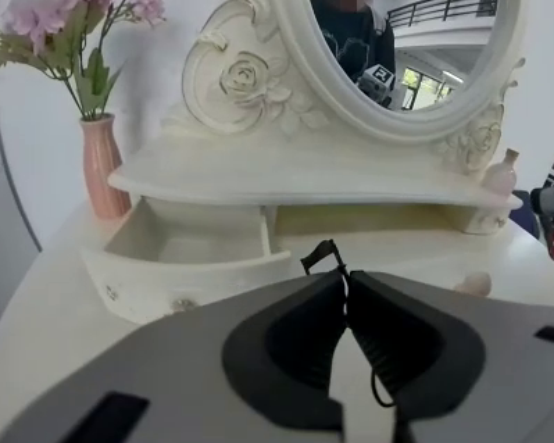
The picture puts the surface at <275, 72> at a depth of 241 millimetres.
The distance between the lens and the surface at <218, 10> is 186 millimetres.
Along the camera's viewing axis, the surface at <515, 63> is 167 millimetres out.
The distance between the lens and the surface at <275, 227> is 323 millimetres.
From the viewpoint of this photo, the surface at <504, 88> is 212 millimetres away.
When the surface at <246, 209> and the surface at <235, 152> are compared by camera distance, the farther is the surface at <235, 152>.
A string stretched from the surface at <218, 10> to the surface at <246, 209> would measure 250 millimetres.
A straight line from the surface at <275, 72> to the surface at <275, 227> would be 221 millimetres long.
